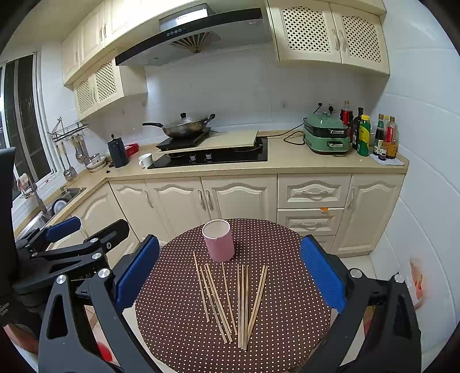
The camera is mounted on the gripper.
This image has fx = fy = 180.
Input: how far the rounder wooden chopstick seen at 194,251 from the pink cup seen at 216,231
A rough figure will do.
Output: Estimated: 12 cm.
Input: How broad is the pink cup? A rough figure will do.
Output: Looks like 8 cm.
